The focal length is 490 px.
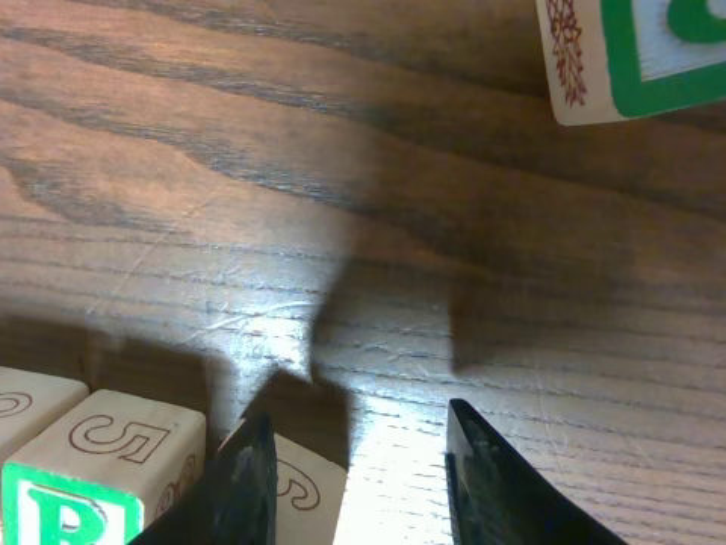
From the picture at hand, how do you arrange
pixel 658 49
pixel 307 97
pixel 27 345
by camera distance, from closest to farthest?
pixel 658 49 < pixel 307 97 < pixel 27 345

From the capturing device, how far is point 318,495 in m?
0.11

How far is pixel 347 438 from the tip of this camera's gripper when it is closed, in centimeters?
2.1

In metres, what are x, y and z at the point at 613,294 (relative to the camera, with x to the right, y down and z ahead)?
(0.051, 0.004, 0.101)

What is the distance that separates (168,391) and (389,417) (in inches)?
2.13

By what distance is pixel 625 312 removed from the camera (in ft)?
0.33

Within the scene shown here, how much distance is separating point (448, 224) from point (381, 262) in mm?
16

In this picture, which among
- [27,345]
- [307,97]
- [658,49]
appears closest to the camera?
[658,49]

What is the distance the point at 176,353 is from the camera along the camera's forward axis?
0.12m

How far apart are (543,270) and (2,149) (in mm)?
122

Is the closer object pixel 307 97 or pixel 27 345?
pixel 307 97

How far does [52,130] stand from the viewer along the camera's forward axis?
0.347 ft

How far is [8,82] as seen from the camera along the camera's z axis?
0.10 metres

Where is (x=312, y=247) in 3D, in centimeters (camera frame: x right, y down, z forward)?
(-1.1, -0.5, 10.5)

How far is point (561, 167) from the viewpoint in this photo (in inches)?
3.78

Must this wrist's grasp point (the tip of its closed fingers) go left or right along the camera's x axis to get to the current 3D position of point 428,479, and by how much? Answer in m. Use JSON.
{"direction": "right", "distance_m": 0.019}

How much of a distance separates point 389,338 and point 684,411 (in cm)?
6.4

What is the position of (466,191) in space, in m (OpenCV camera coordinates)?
(0.021, -0.016, 0.099)

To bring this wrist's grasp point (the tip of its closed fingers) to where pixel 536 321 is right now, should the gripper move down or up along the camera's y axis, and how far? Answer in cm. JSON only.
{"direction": "up", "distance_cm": 2.4}

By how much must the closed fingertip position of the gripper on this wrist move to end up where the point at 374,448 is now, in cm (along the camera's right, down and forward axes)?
(0.6, 0.7, 2.1)

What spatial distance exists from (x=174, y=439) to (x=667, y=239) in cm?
11.0

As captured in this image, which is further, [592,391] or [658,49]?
[592,391]

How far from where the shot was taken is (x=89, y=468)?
3.66 inches

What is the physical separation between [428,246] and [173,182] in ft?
0.19

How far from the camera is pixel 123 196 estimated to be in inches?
4.23

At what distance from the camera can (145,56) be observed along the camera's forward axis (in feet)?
0.33
